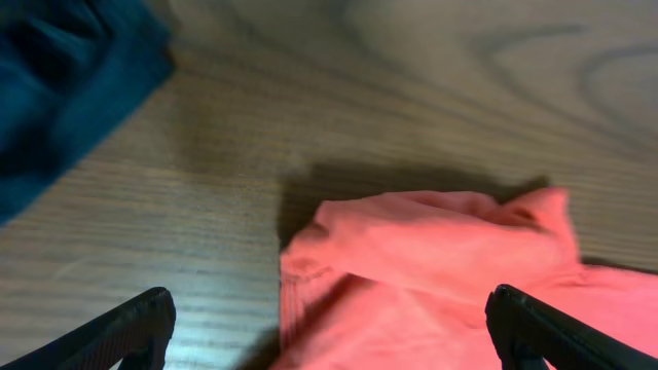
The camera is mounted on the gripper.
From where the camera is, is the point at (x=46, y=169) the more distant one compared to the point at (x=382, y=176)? no
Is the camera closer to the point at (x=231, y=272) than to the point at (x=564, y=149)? yes
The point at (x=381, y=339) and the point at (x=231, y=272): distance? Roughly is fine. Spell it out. one hundred six millimetres
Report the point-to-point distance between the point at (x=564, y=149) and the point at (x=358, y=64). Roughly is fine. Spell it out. one hundred eighty millimetres
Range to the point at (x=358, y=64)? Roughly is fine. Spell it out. two hundred fourteen millimetres
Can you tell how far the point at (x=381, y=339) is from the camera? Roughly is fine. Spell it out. two hundred eighteen millimetres
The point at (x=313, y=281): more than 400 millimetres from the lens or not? no
